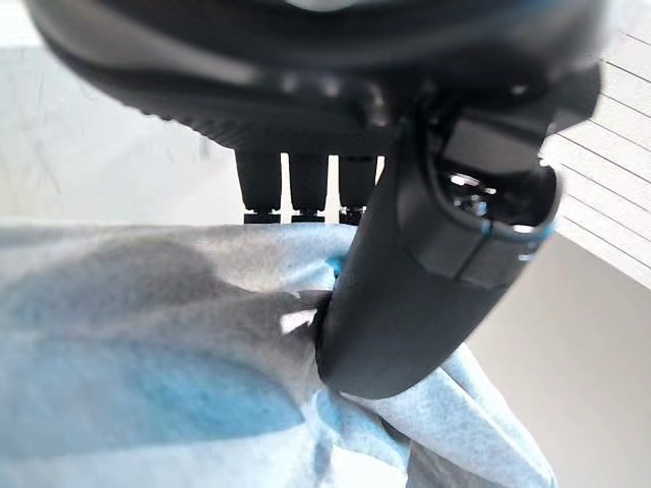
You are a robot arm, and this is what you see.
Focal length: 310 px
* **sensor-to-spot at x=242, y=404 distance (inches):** 3.4
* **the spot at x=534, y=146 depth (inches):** 1.8
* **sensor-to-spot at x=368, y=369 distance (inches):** 3.2
